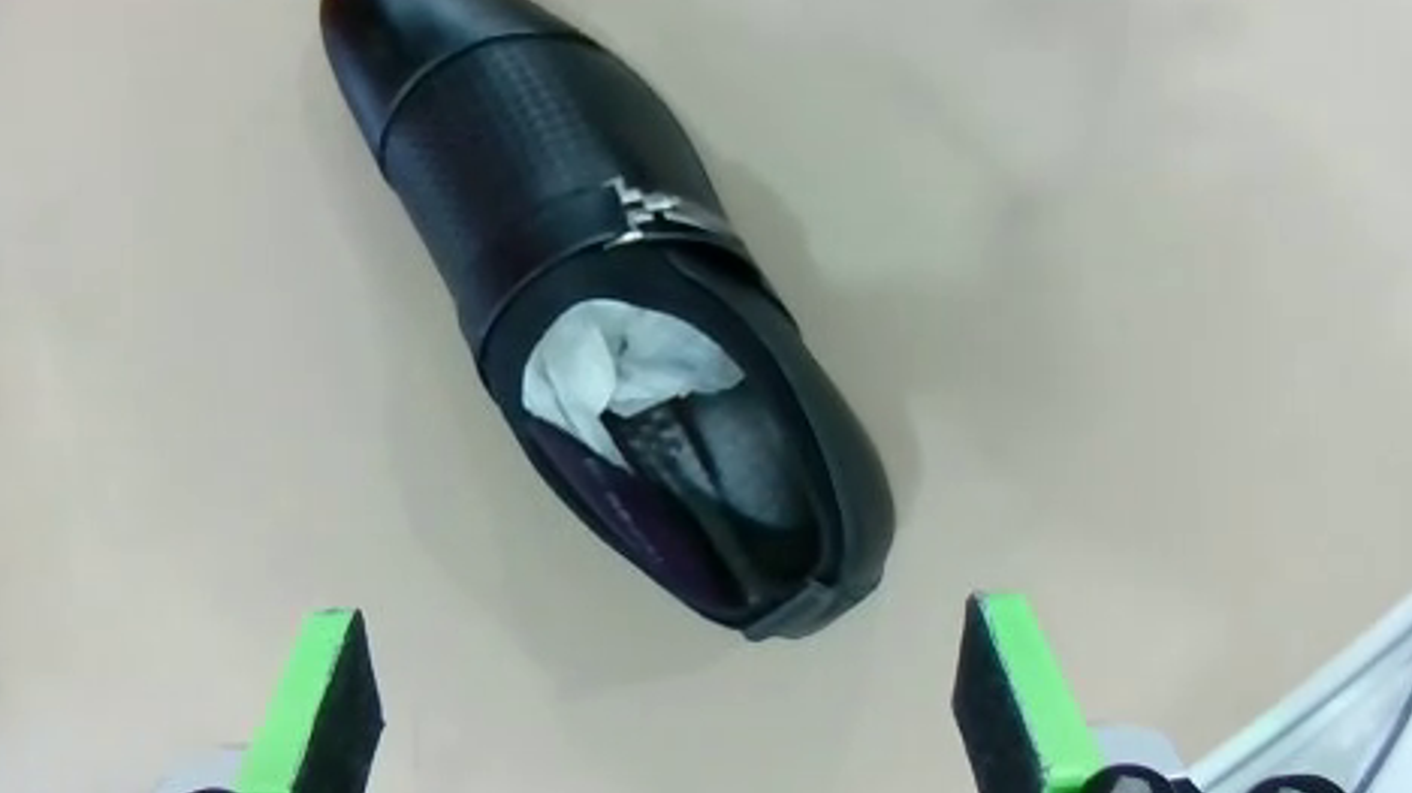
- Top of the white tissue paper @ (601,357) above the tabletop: 3.6 in.
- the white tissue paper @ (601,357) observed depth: 11.7 in.
